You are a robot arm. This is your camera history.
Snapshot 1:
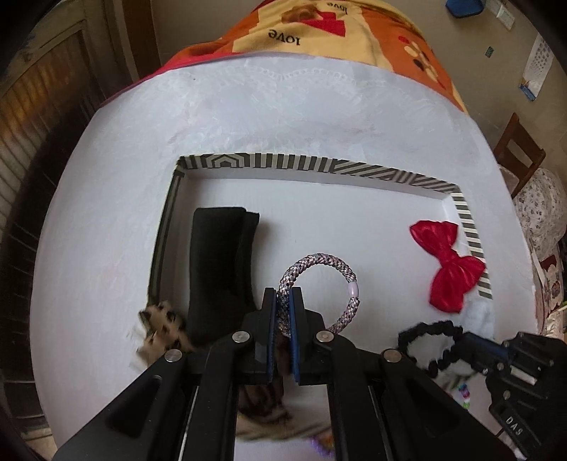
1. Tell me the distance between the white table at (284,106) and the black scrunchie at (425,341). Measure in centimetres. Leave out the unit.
30.3
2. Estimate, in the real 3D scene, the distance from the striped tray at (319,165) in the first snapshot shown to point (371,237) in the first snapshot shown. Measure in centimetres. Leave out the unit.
8.6
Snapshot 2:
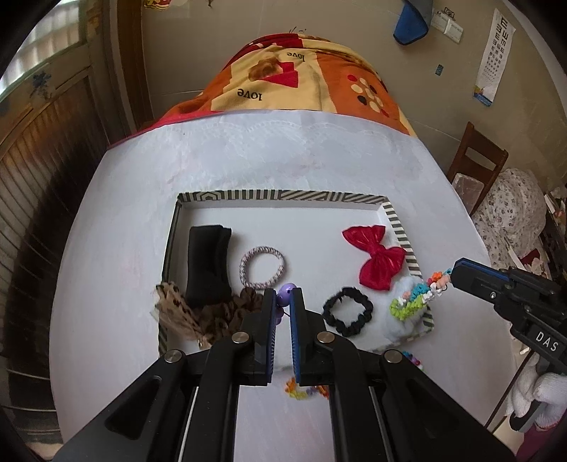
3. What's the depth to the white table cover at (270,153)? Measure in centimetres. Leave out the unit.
35.4
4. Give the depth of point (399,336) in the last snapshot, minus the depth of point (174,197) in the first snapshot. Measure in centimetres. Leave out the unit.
4.4
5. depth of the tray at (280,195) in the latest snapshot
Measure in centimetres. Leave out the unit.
30.8
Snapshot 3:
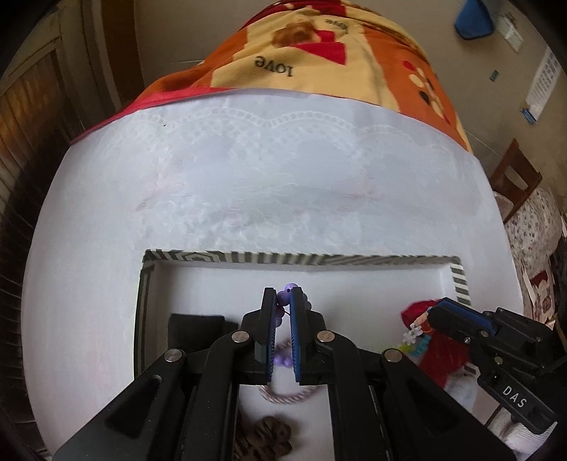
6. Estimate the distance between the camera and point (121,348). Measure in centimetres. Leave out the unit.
13.6
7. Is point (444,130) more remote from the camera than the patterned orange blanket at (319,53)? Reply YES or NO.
YES.
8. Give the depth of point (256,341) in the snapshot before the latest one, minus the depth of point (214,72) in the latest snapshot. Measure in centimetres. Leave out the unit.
-12.4
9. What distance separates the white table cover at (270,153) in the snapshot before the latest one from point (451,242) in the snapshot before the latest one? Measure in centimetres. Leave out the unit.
40.2
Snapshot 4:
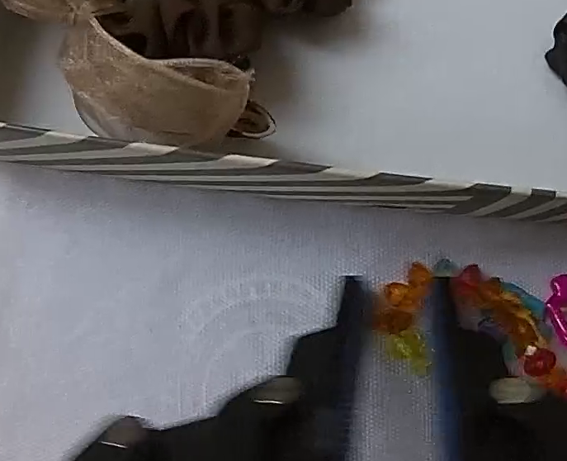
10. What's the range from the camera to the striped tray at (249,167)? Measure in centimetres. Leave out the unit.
10.1
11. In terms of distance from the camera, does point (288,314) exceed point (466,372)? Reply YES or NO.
YES.
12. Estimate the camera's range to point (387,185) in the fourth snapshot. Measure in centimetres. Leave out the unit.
10.2
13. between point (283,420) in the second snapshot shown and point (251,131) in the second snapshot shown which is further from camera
point (251,131) in the second snapshot shown
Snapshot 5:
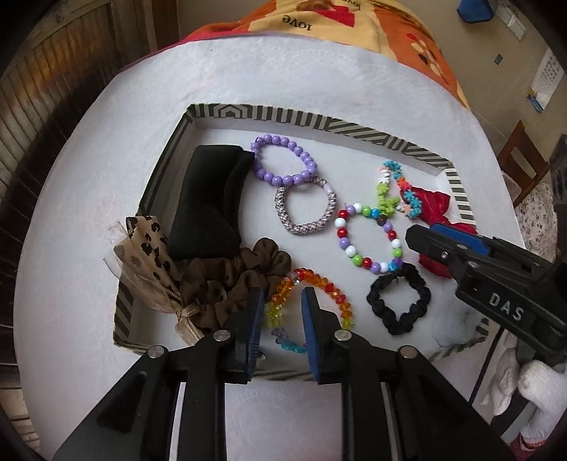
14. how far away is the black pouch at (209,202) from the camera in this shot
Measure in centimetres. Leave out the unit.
14.4
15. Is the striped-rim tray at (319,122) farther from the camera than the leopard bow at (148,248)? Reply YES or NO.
YES.
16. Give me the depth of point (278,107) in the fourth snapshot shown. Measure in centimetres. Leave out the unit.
13.9
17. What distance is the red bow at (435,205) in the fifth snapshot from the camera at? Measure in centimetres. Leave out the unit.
20.0
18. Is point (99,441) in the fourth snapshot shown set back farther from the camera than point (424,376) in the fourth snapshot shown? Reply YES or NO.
NO.
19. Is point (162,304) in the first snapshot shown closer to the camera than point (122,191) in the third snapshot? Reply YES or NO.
YES.
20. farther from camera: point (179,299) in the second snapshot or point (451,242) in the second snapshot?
point (451,242) in the second snapshot
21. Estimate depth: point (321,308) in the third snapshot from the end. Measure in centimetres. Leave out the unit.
18.5
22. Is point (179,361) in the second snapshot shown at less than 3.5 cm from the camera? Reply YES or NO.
NO.
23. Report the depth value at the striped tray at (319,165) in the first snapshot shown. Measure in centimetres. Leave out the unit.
19.6
